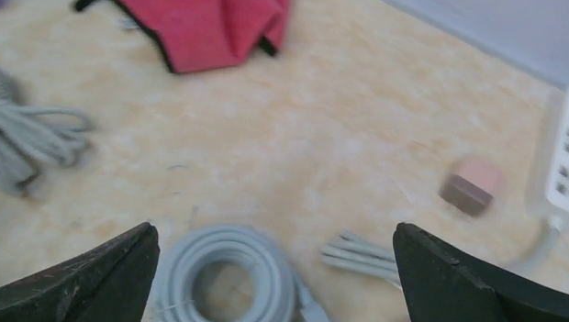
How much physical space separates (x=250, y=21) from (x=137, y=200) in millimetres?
226

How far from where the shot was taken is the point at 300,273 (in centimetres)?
33.9

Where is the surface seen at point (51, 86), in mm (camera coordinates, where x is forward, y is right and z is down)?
(424, -246, -78)

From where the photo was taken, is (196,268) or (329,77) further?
(329,77)

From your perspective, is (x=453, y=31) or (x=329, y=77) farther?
(x=453, y=31)

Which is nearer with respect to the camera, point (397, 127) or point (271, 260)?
point (271, 260)

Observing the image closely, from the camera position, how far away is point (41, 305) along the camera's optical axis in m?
0.077

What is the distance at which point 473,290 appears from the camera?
0.287 ft

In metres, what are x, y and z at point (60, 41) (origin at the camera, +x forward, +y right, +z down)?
(0.456, -0.254, -0.135)

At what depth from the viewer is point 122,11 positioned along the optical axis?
19.03 inches

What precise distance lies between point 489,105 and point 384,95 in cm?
12.1

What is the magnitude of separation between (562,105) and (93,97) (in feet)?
1.648

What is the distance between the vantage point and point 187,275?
29.4 cm

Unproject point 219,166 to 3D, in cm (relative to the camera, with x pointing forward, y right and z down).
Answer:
(38.7, -6.3, 0.6)

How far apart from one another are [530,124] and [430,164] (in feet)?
0.450

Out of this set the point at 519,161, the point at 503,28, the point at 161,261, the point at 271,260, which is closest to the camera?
the point at 271,260

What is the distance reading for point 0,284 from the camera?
1.053ft

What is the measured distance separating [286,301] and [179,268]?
85 millimetres

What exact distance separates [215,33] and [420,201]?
0.900 ft

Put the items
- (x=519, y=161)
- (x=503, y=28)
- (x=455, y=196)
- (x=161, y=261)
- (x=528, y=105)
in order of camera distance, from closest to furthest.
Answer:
(x=161, y=261)
(x=455, y=196)
(x=519, y=161)
(x=528, y=105)
(x=503, y=28)

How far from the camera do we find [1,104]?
0.372 m

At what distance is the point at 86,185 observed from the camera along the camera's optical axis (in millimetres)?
369

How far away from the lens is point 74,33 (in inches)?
18.23
